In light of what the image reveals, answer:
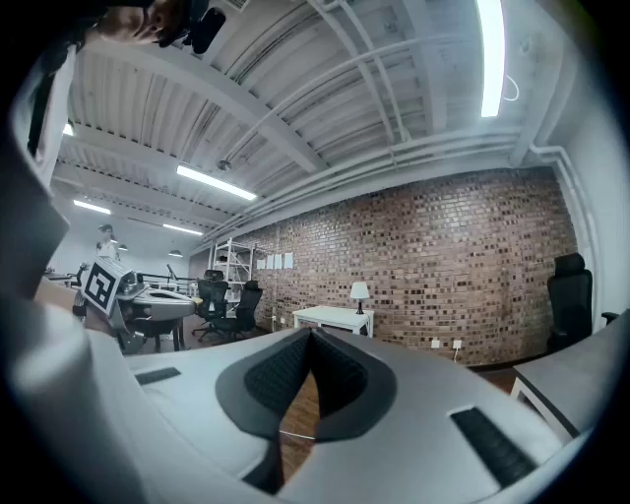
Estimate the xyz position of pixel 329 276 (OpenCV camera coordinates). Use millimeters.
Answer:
(202, 352, 2085)

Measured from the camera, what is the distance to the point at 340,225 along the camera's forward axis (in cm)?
210.5

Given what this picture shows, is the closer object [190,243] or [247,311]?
[247,311]

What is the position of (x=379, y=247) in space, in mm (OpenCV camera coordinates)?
(792, -47, 1739)

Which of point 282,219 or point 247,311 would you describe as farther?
point 282,219

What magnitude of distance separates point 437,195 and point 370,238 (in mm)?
979

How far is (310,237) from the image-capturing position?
2390mm

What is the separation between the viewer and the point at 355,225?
1.962m

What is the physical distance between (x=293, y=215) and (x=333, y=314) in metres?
1.871

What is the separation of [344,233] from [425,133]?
1742 millimetres

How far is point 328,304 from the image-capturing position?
2018mm

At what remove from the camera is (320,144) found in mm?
1717

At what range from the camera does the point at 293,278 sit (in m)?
2.466

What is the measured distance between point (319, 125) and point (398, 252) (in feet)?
5.752

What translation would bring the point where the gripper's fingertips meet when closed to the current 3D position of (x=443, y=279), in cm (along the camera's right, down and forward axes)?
(135.9, 23.9, 115.9)

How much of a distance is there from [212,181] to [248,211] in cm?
125.5

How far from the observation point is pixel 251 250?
128.31 inches

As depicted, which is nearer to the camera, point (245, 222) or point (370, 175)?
point (370, 175)

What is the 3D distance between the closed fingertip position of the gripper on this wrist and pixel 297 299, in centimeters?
237.5

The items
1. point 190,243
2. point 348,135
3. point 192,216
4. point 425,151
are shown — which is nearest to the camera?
point 425,151

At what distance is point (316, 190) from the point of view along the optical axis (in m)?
2.155

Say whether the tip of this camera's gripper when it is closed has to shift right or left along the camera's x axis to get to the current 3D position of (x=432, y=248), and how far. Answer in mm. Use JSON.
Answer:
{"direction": "right", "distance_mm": 1292}

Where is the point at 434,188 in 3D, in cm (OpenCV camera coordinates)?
(142.4, -75.0, 141.1)

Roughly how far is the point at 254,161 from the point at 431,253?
2.681 metres

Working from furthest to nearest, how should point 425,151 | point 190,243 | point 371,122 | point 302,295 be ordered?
1. point 190,243
2. point 302,295
3. point 371,122
4. point 425,151

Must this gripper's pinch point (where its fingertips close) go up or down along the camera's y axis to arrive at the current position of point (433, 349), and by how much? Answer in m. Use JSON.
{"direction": "down", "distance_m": 1.007}

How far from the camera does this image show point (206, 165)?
6.297 ft
